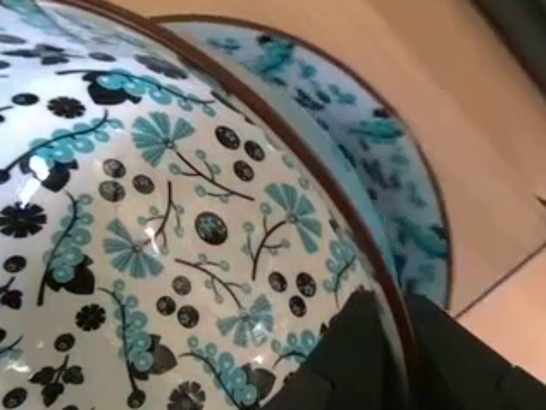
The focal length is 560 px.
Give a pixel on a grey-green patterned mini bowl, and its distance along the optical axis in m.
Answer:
[105, 219], 0.162 m

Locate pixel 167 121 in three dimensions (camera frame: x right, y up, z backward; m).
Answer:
(-0.026, 0.021, -0.147)

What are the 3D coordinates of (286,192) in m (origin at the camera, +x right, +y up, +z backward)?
(0.004, 0.003, -0.148)

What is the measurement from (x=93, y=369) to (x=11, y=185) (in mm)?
55

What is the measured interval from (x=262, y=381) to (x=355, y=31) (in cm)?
14.1

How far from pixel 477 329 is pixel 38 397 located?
16.9 centimetres

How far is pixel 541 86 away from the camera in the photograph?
0.215m

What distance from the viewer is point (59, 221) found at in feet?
0.526

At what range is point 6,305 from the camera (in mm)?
157

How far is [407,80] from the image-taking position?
0.729 feet

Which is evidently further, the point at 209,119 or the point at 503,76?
the point at 503,76

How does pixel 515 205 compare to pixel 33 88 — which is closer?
pixel 33 88

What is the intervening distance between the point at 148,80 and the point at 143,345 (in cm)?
7.5

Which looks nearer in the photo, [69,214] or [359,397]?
[359,397]

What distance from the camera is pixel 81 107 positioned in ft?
0.479

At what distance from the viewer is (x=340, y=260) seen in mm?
144

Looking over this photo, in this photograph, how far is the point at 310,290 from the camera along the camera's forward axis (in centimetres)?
14.9

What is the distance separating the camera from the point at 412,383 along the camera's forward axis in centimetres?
8.1
